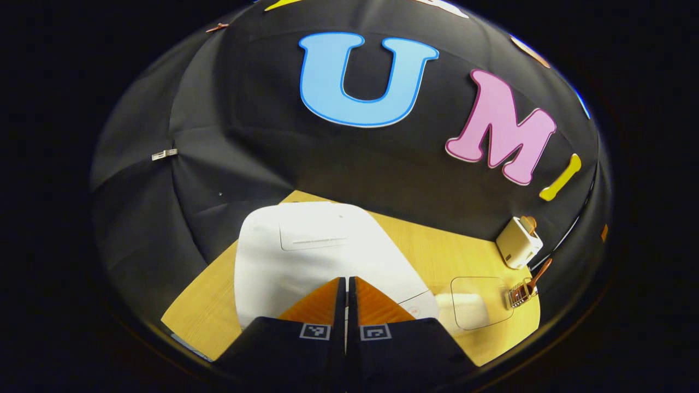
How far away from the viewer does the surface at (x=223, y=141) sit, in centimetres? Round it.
49 cm
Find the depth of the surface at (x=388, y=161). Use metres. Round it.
0.46 m
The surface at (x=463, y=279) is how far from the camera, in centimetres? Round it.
41 cm
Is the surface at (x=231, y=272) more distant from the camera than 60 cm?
No
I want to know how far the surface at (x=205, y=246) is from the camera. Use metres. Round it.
0.56 m
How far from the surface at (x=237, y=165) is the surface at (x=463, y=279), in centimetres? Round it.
91 cm
